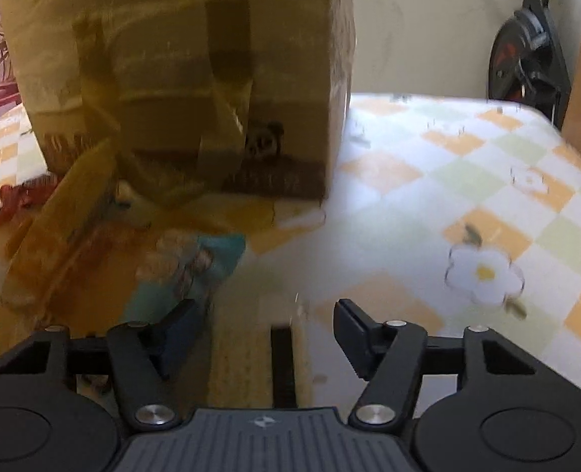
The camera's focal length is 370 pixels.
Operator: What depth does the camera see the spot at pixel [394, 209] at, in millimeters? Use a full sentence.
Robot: The range from the camera to the spot at pixel [394, 209] is 278 mm.
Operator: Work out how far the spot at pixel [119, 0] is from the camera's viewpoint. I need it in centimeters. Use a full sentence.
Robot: In this image, the depth of the spot at pixel [119, 0] is roughly 19.9 cm.
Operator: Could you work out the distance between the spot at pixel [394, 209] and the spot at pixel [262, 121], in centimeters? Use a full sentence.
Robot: From the spot at pixel [394, 209] to the spot at pixel [262, 121] it is 11.9 cm.
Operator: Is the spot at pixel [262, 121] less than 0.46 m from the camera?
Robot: yes
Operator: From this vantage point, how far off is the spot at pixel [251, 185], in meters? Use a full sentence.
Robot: In this image, the depth of the spot at pixel [251, 185] is roughly 0.287 m.
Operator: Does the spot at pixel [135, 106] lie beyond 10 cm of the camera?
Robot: yes
